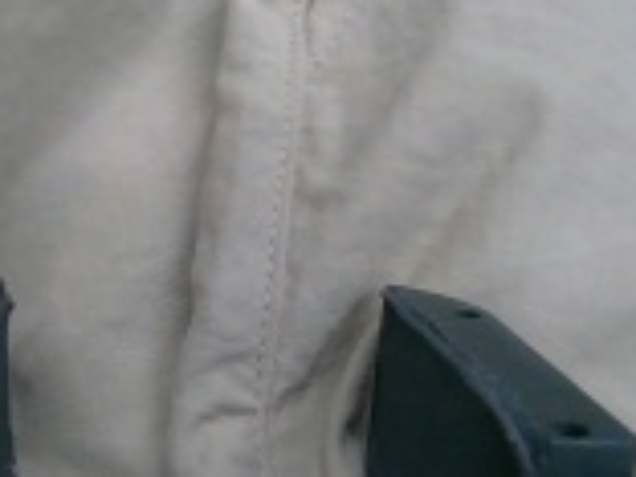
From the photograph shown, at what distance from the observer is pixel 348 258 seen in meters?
0.105

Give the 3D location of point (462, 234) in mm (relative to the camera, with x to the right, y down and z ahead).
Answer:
(16, 0, 110)

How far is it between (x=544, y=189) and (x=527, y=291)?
13mm

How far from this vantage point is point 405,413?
0.296 feet

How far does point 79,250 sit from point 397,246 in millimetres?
37

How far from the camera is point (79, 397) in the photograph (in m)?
0.092

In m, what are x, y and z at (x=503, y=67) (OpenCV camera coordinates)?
(0.022, -0.021, 0.120)

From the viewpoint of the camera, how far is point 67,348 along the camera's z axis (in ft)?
0.307

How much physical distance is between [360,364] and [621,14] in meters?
0.070

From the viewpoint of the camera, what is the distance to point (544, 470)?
0.237 feet

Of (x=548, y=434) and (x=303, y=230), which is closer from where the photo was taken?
(x=548, y=434)

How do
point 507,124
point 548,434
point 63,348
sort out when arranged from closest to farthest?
point 548,434, point 63,348, point 507,124

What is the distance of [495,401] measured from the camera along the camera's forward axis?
0.078 meters

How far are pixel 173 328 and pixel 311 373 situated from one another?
0.016m

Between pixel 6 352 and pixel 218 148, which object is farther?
pixel 218 148

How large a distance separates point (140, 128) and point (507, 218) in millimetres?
45

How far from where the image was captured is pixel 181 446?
90 mm

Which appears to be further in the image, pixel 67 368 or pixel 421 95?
pixel 421 95

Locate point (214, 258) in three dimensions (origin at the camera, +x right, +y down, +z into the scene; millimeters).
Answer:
(-12, 2, 100)

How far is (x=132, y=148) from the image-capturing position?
0.108 meters

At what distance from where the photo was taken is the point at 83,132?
0.109 meters

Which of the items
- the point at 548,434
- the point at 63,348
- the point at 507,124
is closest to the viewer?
the point at 548,434
